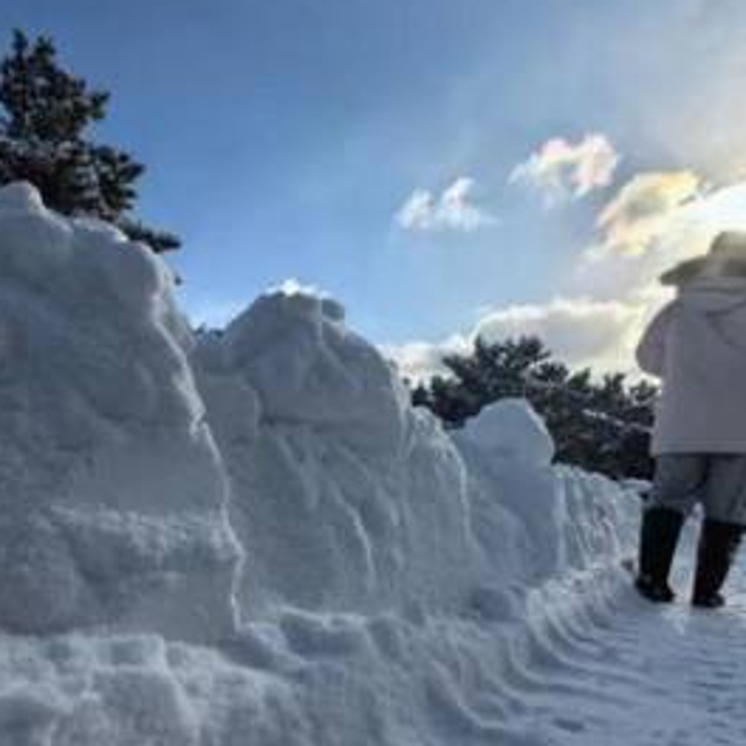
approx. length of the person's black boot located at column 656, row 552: 0.44 m.
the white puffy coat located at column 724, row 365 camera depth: 4.12 m.
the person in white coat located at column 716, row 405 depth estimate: 4.13 m.
